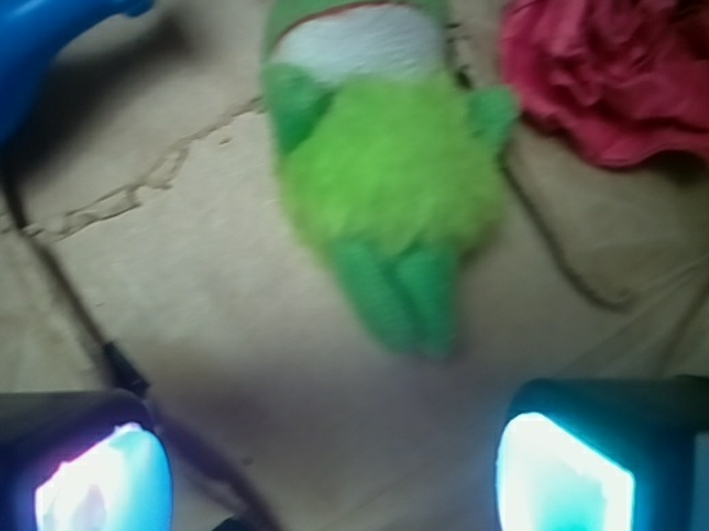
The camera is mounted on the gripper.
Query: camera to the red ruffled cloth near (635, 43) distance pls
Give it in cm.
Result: 7.9 centimeters.
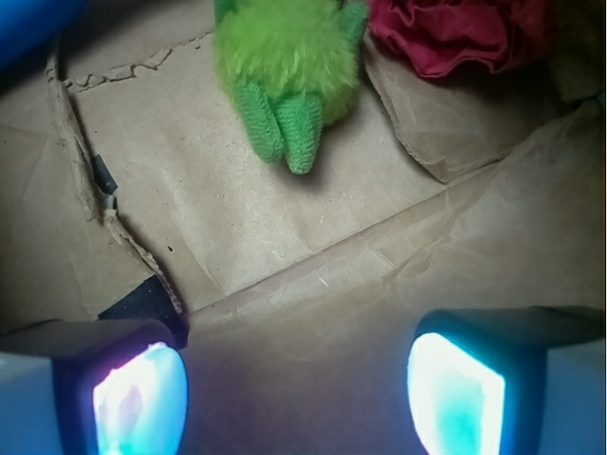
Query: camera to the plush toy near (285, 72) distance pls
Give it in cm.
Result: 8.4 centimeters.
